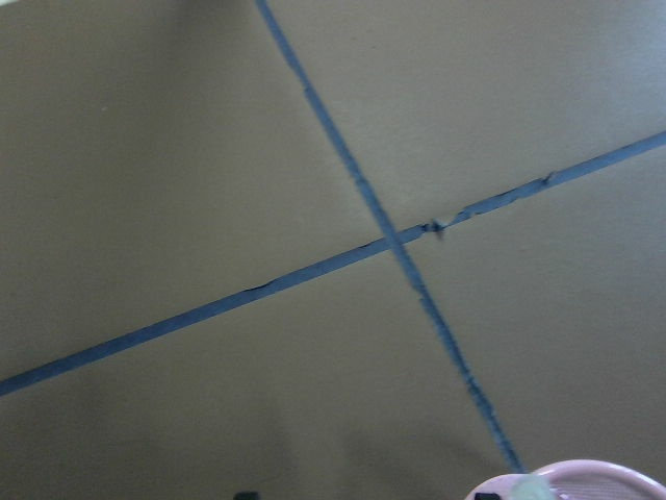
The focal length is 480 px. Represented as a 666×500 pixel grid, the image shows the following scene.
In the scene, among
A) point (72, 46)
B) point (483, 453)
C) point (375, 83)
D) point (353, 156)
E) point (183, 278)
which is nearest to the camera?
point (483, 453)

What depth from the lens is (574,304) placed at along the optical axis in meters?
0.323

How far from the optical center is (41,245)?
1.190 ft

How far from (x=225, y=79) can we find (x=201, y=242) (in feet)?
0.525

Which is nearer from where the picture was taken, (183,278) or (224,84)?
(183,278)

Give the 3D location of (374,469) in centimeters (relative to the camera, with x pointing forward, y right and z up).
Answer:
(28.6, 2.4, -12.8)

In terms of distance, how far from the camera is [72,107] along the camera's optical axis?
42.1 cm

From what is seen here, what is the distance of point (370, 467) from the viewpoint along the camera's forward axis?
28.6cm

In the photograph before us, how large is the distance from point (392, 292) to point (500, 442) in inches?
4.45

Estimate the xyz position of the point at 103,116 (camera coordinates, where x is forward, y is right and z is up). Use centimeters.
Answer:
(41.5, -19.7, 11.7)

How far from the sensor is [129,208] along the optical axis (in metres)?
0.373

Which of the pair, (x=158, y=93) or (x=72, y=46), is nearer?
(x=158, y=93)

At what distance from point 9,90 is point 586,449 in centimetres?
53.5

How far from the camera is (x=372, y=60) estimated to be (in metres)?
0.428

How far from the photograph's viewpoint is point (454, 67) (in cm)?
42.0

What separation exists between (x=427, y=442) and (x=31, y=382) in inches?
10.16

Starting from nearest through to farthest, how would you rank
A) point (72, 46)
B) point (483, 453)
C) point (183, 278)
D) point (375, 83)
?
point (483, 453)
point (183, 278)
point (375, 83)
point (72, 46)

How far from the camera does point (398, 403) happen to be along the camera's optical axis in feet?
0.987

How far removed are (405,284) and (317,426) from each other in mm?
110

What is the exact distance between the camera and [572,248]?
0.340m

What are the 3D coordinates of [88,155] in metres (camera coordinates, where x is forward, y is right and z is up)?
(0.397, -0.201, 0.080)

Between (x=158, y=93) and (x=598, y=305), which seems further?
(x=158, y=93)

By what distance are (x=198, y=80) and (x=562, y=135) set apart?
12.19 inches
